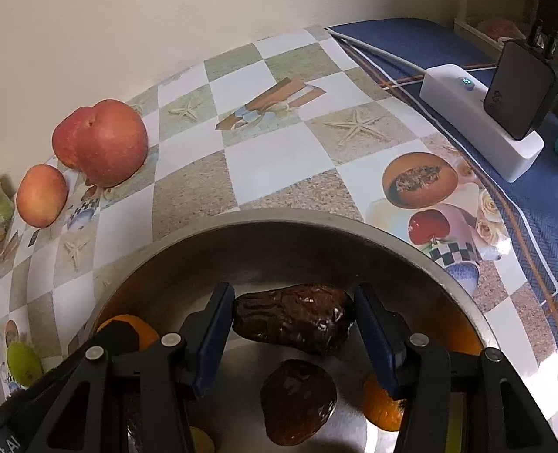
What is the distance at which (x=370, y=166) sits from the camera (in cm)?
15.7

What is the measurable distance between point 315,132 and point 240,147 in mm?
57

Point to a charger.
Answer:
(524, 89)

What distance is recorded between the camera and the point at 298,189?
16.0 centimetres

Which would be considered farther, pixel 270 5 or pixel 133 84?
pixel 133 84

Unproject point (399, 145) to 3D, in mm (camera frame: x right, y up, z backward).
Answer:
(80, 54, -160)

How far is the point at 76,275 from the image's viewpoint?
0.582 ft

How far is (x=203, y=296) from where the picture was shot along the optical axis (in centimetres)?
14.7

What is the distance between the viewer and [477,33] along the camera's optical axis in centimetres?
23.8

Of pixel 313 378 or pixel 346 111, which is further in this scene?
pixel 346 111

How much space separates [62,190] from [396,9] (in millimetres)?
510

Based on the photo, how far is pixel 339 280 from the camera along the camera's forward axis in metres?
0.13

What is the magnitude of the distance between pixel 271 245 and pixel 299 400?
2.96 inches

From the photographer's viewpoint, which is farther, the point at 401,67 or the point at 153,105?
the point at 153,105

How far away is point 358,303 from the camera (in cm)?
10.6

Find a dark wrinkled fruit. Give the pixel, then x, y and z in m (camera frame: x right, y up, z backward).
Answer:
(293, 323), at (0.006, -0.040, -0.105)

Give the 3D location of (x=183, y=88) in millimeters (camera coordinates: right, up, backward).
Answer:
(-113, 158, -266)

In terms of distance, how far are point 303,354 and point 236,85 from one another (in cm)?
24.9

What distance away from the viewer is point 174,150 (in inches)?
8.74
